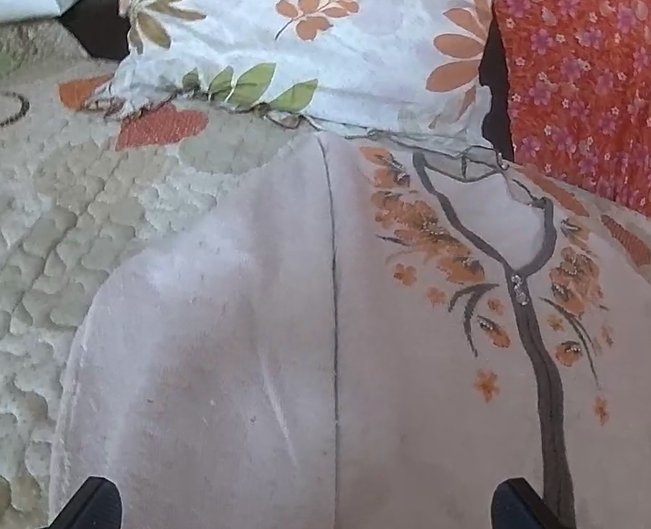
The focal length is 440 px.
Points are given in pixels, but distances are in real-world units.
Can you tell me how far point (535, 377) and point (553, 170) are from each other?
456mm

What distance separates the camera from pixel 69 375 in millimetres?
181

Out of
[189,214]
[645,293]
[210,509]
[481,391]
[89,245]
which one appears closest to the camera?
[210,509]

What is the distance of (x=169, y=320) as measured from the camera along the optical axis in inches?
8.40

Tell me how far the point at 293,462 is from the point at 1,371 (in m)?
0.15

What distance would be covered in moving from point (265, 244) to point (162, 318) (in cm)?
7.8

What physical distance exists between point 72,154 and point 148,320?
202 millimetres

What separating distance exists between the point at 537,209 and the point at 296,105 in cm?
26.2

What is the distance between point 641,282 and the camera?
392 millimetres

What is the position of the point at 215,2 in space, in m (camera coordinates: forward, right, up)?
(0.396, -0.108, 0.282)

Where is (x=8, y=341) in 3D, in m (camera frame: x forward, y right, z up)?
(0.183, -0.163, -0.032)

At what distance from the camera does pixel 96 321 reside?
0.20 meters

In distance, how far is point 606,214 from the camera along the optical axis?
0.51 metres

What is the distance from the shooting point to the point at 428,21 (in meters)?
0.40

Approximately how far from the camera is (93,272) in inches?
9.35

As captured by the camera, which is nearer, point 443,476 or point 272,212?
point 443,476

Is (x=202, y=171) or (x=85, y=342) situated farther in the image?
(x=202, y=171)

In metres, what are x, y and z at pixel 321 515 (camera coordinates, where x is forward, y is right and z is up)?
(0.156, -0.001, -0.099)

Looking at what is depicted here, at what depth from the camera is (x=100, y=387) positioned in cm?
18.0

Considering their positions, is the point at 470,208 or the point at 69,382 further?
the point at 470,208

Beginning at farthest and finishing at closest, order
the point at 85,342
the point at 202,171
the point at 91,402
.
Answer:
the point at 202,171 → the point at 85,342 → the point at 91,402

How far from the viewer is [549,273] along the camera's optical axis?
1.088 ft

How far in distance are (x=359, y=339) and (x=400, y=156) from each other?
0.25 m
